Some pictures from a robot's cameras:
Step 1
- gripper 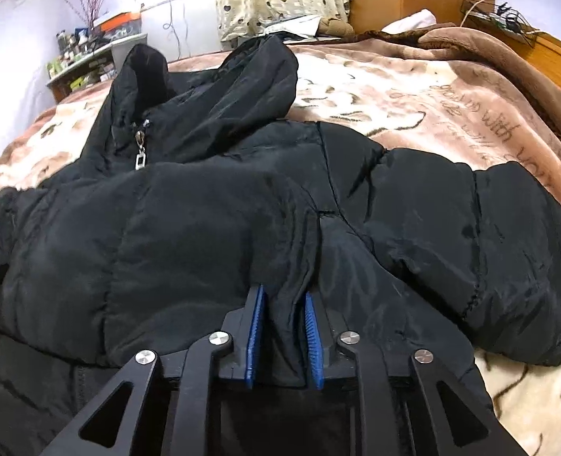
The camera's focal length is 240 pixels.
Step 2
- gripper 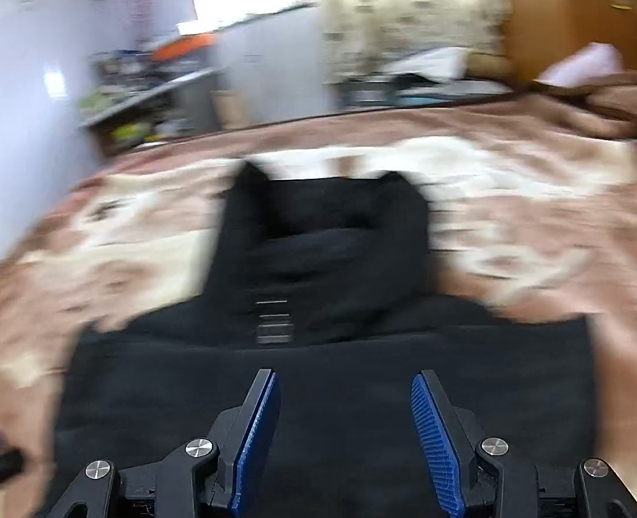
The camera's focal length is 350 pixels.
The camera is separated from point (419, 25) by 1.42 m.
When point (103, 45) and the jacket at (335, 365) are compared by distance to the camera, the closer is the jacket at (335, 365).
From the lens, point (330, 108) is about 1.76 m away.
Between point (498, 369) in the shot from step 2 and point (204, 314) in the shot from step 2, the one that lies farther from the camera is point (204, 314) in the shot from step 2.
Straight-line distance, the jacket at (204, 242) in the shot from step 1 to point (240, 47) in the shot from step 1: 0.30 m.
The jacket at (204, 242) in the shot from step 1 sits 0.12 m from the camera.
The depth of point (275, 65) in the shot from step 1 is 0.22 m.
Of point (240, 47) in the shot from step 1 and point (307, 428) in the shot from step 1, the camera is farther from point (240, 47) in the shot from step 1.
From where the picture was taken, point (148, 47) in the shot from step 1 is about 0.25 m away.
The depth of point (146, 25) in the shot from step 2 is 1.57 m.
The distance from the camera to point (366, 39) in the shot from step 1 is 0.71 m.
